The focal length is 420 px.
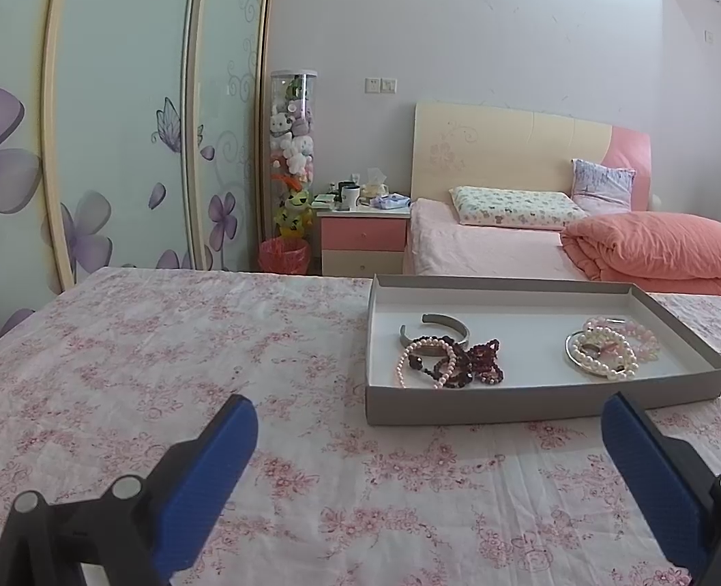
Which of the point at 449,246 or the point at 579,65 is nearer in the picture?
the point at 449,246

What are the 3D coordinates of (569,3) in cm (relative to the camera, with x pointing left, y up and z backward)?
(-114.6, 170.9, -179.1)

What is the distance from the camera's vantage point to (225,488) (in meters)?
0.09

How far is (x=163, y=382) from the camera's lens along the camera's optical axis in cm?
32.9

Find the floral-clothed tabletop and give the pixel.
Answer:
[160, 384]

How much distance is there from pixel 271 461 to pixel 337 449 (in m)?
0.04

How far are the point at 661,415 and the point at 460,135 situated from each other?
6.929ft

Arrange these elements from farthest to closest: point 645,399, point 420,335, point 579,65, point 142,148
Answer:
point 579,65 → point 142,148 → point 420,335 → point 645,399

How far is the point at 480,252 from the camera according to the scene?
1538 mm

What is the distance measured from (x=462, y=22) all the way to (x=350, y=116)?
835 millimetres

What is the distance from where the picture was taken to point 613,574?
0.510 feet

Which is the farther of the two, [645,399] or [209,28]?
[209,28]

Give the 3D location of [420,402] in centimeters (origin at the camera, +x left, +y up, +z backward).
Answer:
(-3.9, -7.4, -27.5)

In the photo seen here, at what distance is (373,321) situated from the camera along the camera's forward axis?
42.5 centimetres

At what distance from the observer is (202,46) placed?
1394 millimetres

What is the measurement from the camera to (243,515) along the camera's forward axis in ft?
0.70

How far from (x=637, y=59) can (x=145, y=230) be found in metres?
2.75

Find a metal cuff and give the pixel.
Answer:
[443, 327]

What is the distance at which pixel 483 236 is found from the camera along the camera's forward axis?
1.72 m
